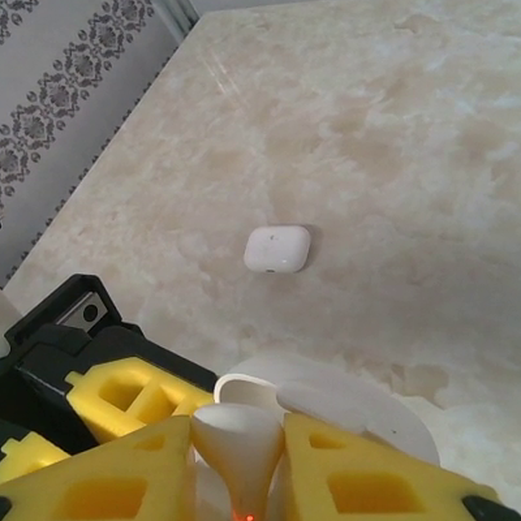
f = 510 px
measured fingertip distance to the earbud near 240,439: 1.3 cm
